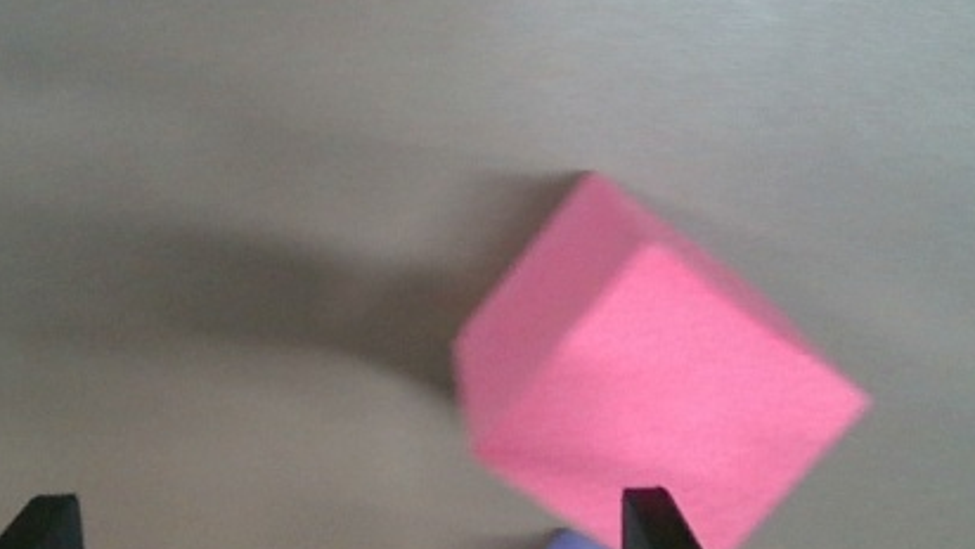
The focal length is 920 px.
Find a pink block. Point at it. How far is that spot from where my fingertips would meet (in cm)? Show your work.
Where the fingertips would meet: pixel (354, 502), depth ≈ 16.4 cm
Pink block: pixel (623, 365), depth ≈ 19.0 cm
Forward = object depth - fingertip depth = 19.0 - 16.4 = 2.6 cm
Right of the fingertips ≈ 5.4 cm
Down from the fingertips ≈ -1.9 cm
Distance = sqrt(forward^2 + right^2 + down^2) = sqrt(2.6^2 + 5.4^2 + (-1.9)^2) = 6.3 cm
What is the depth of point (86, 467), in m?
0.26
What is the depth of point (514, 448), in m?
0.19
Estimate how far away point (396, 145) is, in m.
0.23
